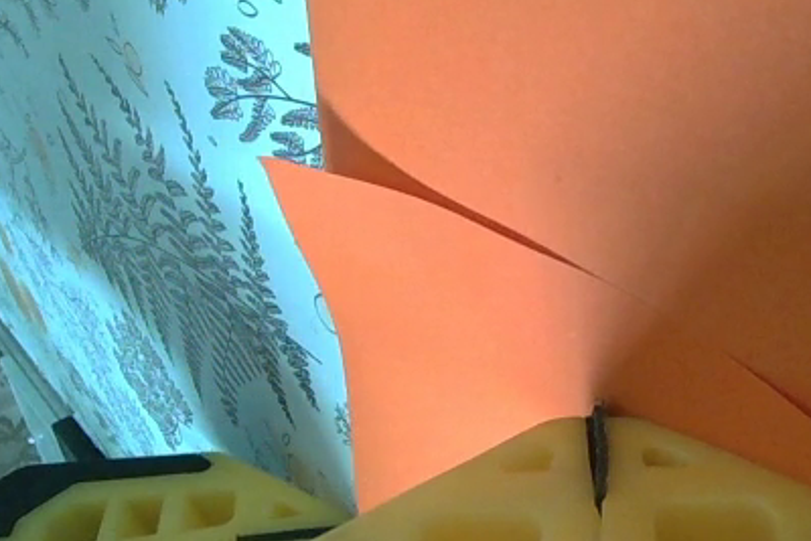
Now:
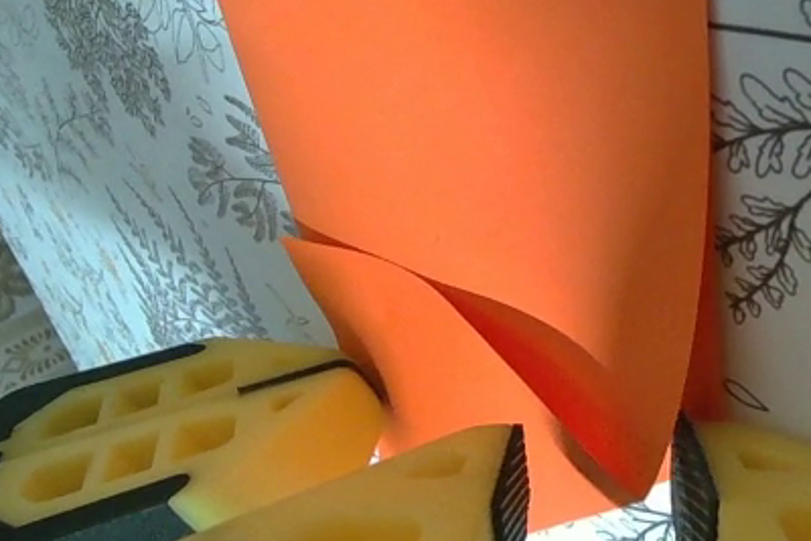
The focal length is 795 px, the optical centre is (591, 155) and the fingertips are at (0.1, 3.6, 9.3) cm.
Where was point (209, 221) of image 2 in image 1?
[222, 142]
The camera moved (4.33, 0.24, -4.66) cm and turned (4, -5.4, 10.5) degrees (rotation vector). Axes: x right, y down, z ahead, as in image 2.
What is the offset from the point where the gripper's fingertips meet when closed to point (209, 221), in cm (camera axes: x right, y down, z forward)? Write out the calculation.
Same point in image 1: (222, 142)
Lens distortion: small
Corrected for the turn = (222, 142) rotated by (-4, 5.4, -10.5) degrees = (316, 255)
Parallax in x = 316 - 209 = 107 px
Pixels from centre = 316 - 591 = -275 px
Depth = (focal length * move right - pixels from centre * move ahead) / parallax = (795 * 4.33 - (-275) * (-4.66)) / 107 = (3442.35 - 1281.5) / 107 = 2160.85 / 107 = 20.2 cm
Right of the camera = (x - centre x) * depth / focal length = (209 - 591) * 20.2 / 795 = -9.7 cm
Down from the camera = (y - centre y) * depth / focal length = (221 - 155) * 20.2 / 795 = 1.7 cm
Offset = (right, down, depth) - fingertips = (-9.7, 1.7, 20.2) - (0.1, 3.6, 9.3) = (-9.8, -1.9, 10.9) cm
Between the fingers? no
